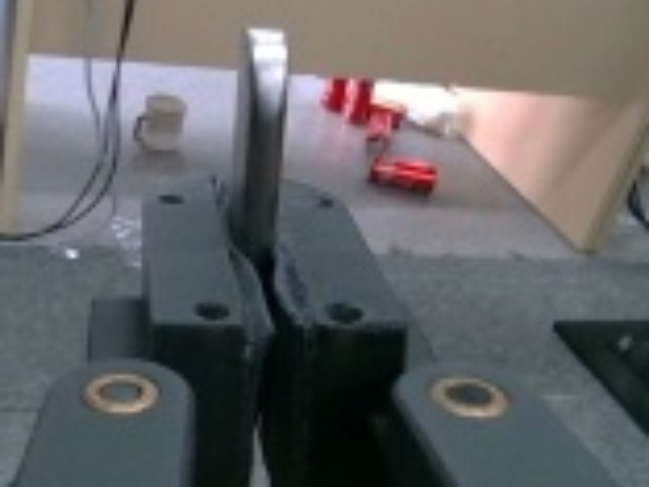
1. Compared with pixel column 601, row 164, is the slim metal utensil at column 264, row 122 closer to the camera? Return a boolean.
True
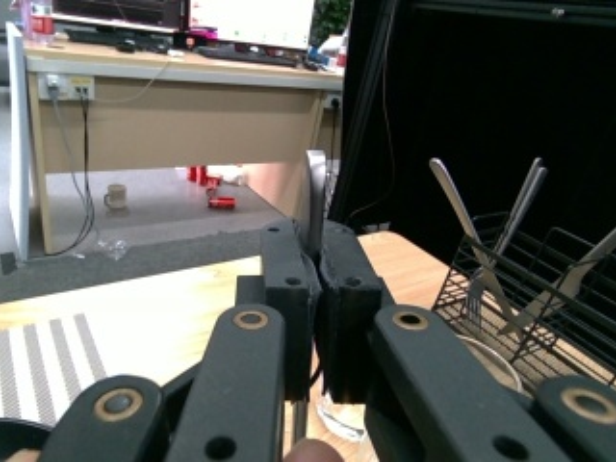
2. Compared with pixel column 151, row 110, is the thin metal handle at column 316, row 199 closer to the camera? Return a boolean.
True
